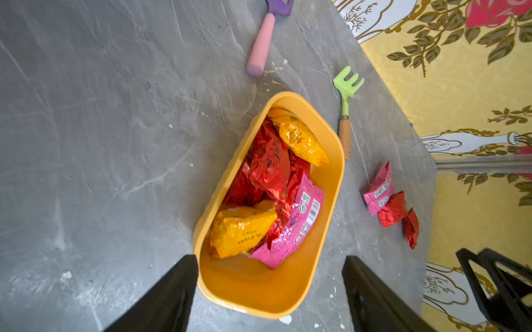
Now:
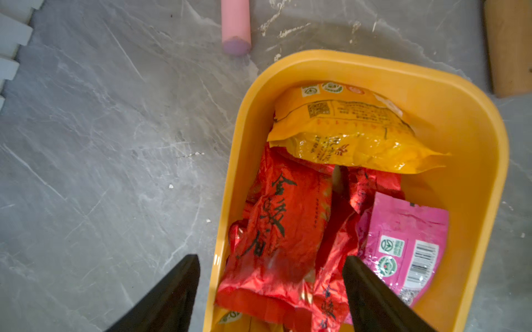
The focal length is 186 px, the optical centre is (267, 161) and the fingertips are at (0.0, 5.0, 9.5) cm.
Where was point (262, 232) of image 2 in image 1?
[272, 156]
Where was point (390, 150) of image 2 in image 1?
[314, 149]
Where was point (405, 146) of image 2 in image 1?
[319, 150]
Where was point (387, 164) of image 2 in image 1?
[311, 155]
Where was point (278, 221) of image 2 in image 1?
[277, 154]
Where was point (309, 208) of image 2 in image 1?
[286, 160]
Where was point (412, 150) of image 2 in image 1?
[320, 152]
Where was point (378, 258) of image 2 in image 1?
[300, 202]
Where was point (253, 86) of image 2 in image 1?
[275, 96]
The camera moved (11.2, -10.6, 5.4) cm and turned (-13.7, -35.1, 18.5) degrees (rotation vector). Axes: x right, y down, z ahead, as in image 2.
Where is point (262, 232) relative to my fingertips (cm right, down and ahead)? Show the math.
Match in image 1: (272, 156)
Lens distortion: small
Corrected for the turn = (272, 156) rotated by (13.7, 35.1, -18.5) degrees = (395, 78)
Disparity in y = 78 − 232 = -154 px
Pixels from centre = 78 − 161 = -83 px
Depth = (focal length × move down − pixels from centre × move ahead) ÷ disparity = (186 × (-10.6) − (-83) × 5.4) ÷ (-154) = (-1971.6 − (-448.2)) ÷ (-154) = -1523.4 ÷ (-154) = 9.9 cm
Right of the camera ≈ -0.3 cm
Down from the camera ≈ 3.5 cm
From the fingertips = (right, down, depth) − fingertips = (-0.3, 3.5, 9.9) − (0.0, 5.0, 9.5) = (-0.3, -1.5, 0.4) cm
If I closed now, would that point be between the fingertips? maybe
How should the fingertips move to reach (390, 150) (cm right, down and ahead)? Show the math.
Match in image 1: (314, 149)
Lens distortion: small
Corrected for the turn = (314, 149) rotated by (13.7, 35.1, -18.5) degrees = (470, 35)
Disparity in y = 35 − 150 = -115 px
Pixels from centre = 35 − 161 = -126 px
Depth = (focal length × move down − pixels from centre × move ahead) ÷ disparity = (186 × (-10.6) − (-126) × 5.4) ÷ (-115) = (-1971.6 − (-680.4)) ÷ (-115) = -1291.2 ÷ (-115) = 11.2 cm
Right of the camera = (x − centre x) × depth ÷ focal length = (390 − 267) × 11.2 ÷ 186 = 7.4 cm
Down from the camera = (y − centre y) × depth ÷ focal length = (150 − 161) × 11.2 ÷ 186 = -0.7 cm
From the fingertips = (right, down, depth) − fingertips = (7.4, -0.7, 11.2) − (0.0, 5.0, 9.5) = (7.4, -5.7, 1.7) cm
If I closed now, would that point be between the fingertips? no
